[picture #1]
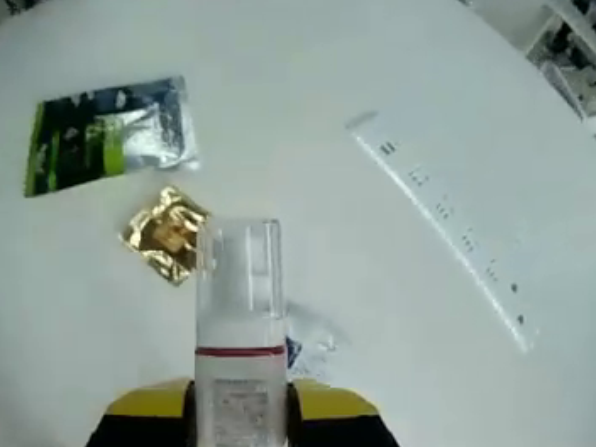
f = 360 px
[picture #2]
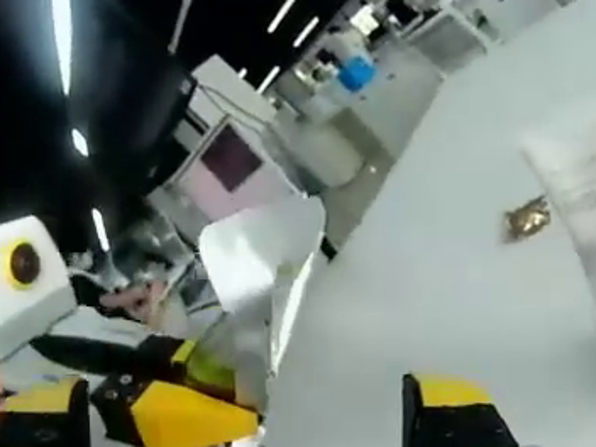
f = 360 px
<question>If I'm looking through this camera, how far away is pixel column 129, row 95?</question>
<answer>0.668 metres</answer>
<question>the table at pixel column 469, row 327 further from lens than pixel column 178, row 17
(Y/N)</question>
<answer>N</answer>
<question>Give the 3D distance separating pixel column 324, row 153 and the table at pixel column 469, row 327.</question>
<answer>3.571 metres</answer>
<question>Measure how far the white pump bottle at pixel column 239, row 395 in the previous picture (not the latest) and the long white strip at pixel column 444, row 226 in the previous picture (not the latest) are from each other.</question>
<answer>0.294 metres</answer>
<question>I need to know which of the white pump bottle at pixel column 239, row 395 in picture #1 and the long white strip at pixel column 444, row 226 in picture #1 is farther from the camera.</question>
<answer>the long white strip</answer>
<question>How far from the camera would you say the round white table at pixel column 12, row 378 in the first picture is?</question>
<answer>0.180 metres</answer>
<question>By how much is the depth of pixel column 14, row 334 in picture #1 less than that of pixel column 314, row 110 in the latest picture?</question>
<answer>3.396 metres</answer>
